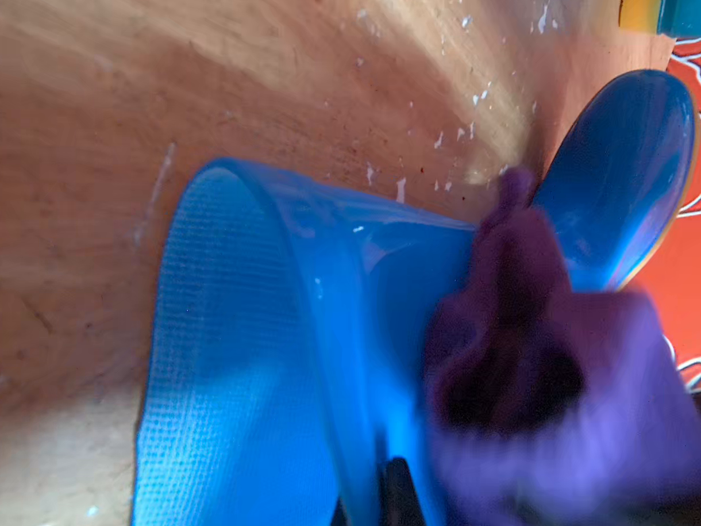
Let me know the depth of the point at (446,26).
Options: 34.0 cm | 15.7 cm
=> 15.7 cm
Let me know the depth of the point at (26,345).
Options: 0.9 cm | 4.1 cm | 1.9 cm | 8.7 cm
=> 8.7 cm
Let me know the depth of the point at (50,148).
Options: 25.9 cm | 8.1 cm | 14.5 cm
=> 8.1 cm
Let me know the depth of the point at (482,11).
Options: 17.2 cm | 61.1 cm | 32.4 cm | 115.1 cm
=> 17.2 cm
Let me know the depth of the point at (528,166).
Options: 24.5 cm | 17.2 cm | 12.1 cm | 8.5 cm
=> 24.5 cm
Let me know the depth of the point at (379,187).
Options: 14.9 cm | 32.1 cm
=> 14.9 cm
